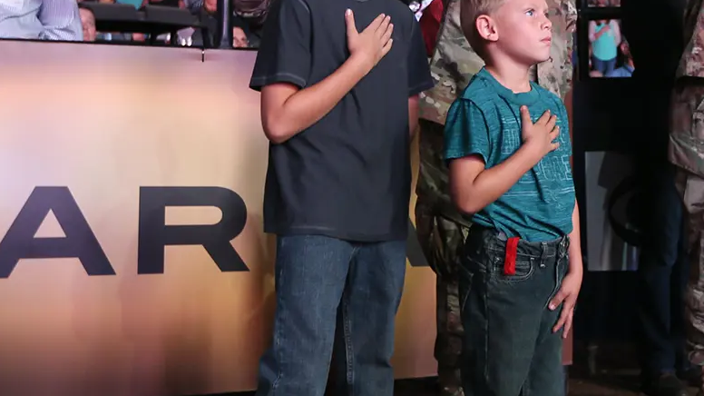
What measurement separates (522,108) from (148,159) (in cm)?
158

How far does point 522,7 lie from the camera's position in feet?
7.75

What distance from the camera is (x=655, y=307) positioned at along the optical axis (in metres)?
4.06

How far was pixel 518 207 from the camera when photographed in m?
2.39

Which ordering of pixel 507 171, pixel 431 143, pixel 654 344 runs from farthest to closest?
1. pixel 654 344
2. pixel 431 143
3. pixel 507 171

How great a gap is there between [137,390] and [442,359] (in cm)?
95

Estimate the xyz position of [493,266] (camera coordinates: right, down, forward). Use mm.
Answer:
(303, 145, 2379)

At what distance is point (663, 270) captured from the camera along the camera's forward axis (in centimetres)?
406

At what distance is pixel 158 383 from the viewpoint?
3628 millimetres

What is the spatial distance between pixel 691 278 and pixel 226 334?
1478mm

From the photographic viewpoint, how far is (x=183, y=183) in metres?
3.62

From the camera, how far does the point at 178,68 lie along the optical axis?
11.9ft

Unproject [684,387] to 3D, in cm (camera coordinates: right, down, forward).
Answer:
(122, 70, 406)

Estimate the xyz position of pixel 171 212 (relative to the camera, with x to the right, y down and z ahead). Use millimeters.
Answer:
(-554, 38, 3614)

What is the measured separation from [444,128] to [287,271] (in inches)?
33.1

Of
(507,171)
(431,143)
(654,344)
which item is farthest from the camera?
(654,344)

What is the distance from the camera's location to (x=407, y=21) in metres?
2.64

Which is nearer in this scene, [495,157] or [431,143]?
[495,157]

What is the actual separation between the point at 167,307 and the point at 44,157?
59 cm

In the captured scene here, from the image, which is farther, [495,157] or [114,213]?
[114,213]

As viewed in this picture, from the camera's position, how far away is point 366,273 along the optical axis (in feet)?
8.42

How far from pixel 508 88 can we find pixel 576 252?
0.41 m

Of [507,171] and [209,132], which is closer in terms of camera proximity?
[507,171]
